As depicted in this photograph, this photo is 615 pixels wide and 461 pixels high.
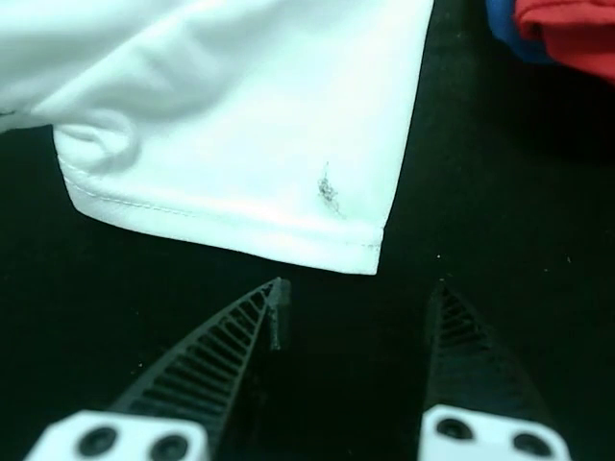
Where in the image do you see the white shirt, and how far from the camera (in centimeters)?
(240, 116), 15.5 centimeters

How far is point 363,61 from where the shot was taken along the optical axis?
15.0 cm

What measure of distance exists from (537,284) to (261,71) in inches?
4.96

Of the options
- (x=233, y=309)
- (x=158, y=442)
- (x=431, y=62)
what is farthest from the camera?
(x=431, y=62)

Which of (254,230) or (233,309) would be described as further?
(254,230)

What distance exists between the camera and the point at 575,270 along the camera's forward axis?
160 mm

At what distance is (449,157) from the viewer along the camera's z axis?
157mm

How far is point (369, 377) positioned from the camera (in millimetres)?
169

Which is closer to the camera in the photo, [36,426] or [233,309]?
[233,309]

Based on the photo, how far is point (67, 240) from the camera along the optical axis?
16.7 centimetres

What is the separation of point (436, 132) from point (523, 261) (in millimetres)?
57

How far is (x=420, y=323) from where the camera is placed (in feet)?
0.541

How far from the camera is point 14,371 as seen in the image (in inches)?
6.94

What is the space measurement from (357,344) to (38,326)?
0.412ft

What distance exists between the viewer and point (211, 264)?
165 millimetres

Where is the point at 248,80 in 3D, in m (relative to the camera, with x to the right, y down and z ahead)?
(-0.019, -0.051, 0.153)

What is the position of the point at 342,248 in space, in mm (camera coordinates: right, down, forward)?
(15, 9, 160)

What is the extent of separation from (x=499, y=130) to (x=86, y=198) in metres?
0.151
